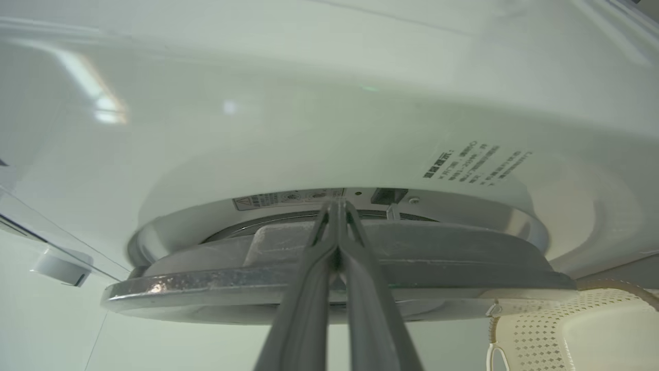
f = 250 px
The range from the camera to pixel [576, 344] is 0.390 m.
